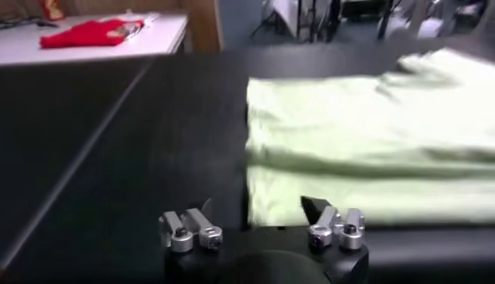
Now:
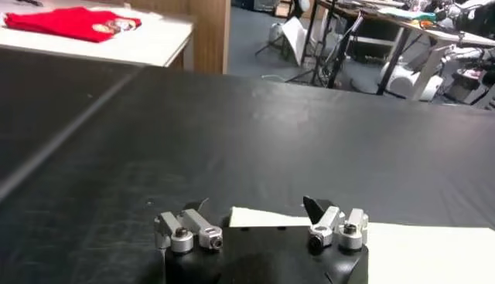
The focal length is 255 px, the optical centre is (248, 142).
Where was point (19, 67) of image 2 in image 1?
[66, 74]
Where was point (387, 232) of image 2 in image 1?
[348, 127]
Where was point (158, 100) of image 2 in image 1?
[174, 77]
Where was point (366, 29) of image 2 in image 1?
out of view
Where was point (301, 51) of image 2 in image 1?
[295, 23]
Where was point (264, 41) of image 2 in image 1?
[257, 20]
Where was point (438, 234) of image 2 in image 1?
[385, 123]
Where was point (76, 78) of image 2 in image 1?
[109, 73]
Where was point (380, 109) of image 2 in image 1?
[353, 53]
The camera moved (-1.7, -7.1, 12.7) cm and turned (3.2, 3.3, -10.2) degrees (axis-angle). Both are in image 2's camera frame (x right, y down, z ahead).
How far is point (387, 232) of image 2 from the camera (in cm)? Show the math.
In image 1: (348, 127)
Lens distortion: small
Without the rotation = (348, 127) rotated by (-3.2, -3.3, 10.2) degrees = (331, 158)
Shift in y = 158 - 232 = -74 px
Pixels from centre = 158 - 142 = 16 px
Depth = (focal length * move down - pixels from centre * move ahead) / shift = (255 * (-7.1) - 16 * 12.7) / (-74) = (-1810.5 - 203.2) / (-74) = -2013.7 / (-74) = 27.2 cm
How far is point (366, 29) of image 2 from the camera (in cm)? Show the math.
In image 1: out of view, so can't triangulate
Depth by eye ≈ 357.1 cm
